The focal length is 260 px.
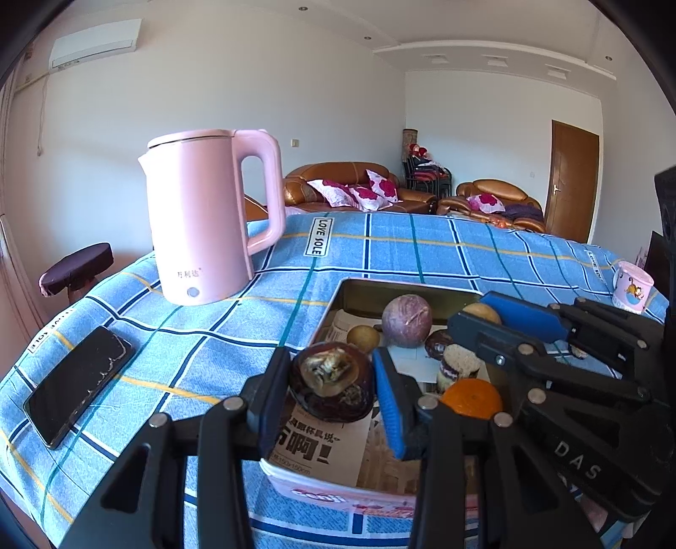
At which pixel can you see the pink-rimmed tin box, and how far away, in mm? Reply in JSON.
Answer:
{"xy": [338, 498], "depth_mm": 92}

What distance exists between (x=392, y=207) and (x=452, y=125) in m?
2.354

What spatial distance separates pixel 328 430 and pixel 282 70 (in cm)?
302.9

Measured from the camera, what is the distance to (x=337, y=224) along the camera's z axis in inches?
16.96

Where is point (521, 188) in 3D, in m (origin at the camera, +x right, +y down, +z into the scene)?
(2.949, -1.556, 2.951)

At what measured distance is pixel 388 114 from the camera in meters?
3.377

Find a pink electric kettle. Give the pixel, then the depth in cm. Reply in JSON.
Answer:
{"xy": [203, 220], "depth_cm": 26.9}

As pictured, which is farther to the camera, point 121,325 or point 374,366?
point 121,325

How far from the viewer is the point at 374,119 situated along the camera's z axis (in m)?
3.210

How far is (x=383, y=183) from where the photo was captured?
9.577ft

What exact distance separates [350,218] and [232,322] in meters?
0.275

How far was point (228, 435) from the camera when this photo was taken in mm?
62

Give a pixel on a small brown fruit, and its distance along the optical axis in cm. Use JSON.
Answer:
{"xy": [363, 338], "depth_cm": 21.6}

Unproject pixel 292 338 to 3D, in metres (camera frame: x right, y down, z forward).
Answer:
(-0.037, 0.047, 0.243)

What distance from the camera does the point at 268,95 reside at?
1.998 m

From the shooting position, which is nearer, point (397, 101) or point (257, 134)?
point (257, 134)

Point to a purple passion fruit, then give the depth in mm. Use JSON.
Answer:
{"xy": [406, 315], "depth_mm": 206}

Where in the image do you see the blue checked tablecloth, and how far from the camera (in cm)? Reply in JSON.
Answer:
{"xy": [422, 254], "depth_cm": 37.8}

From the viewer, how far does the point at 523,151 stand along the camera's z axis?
2707 millimetres

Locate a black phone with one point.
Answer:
(78, 384)

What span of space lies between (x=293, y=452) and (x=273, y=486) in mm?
27

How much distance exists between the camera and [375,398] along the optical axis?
0.106m

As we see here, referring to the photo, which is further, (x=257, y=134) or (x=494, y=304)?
(x=257, y=134)
